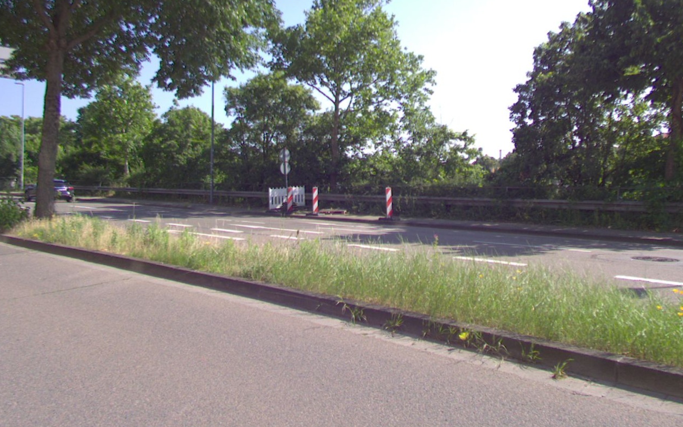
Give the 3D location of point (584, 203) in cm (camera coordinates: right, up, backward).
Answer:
(796, 29, -1732)

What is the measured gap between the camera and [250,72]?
58.3 feet

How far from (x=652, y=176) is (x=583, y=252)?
7.76 m

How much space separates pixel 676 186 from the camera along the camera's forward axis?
50.6 feet

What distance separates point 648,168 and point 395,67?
41.5 feet

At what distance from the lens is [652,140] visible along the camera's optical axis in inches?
744

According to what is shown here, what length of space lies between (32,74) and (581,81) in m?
17.6

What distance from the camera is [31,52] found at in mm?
17404

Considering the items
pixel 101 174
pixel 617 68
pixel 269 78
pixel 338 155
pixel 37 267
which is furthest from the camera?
pixel 101 174

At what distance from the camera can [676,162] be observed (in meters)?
16.5

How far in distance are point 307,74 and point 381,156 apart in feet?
19.5

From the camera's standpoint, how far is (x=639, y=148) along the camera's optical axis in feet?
62.6

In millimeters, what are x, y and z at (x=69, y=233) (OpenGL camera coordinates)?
(-5806, -401, -12011)

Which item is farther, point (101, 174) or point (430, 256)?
point (101, 174)

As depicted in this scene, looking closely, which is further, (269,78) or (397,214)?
(269,78)

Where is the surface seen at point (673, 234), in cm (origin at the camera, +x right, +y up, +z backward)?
(925, -58, -1467)

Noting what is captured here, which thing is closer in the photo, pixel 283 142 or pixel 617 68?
pixel 617 68

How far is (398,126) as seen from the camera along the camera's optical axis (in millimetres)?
28680

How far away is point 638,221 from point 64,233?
15.2 m

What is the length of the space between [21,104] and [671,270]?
190 ft

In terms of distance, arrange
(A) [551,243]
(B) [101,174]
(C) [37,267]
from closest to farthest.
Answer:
(C) [37,267]
(A) [551,243]
(B) [101,174]

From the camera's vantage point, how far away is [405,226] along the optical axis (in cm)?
1951

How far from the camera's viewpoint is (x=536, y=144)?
1972 centimetres
